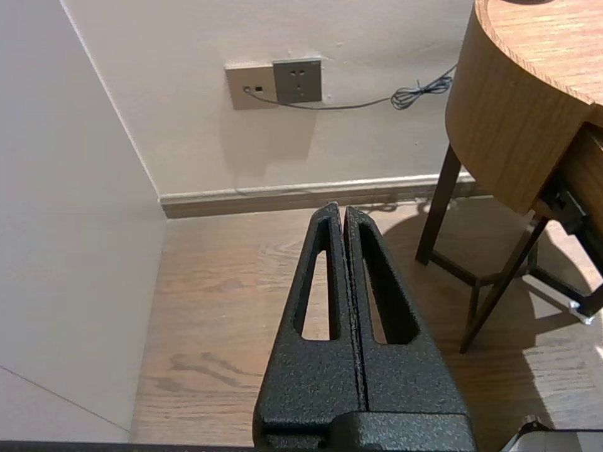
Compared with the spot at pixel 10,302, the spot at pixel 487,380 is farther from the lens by 299 millimeters.
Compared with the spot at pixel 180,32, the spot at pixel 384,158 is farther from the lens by 251 millimeters.
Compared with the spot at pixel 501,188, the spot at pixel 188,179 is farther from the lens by 459 millimeters.
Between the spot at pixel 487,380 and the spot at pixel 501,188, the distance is 458 millimeters.
